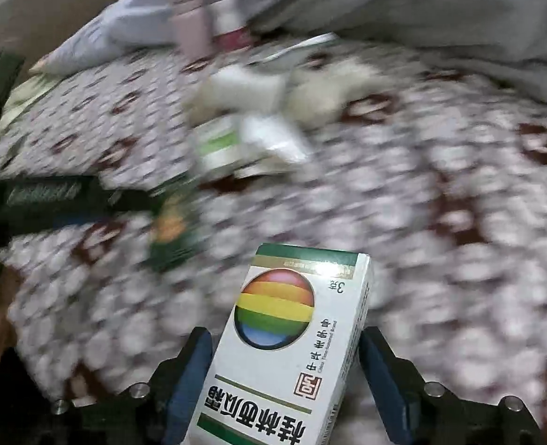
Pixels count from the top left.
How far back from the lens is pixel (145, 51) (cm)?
Around 64.9 cm.

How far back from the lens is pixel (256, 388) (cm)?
Around 8.9 cm.

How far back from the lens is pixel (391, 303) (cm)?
Around 13.6 cm.

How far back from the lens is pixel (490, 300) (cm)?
Around 11.2 cm.

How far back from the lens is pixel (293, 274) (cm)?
Around 11.3 cm.

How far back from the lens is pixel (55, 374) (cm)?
Around 14.9 cm.

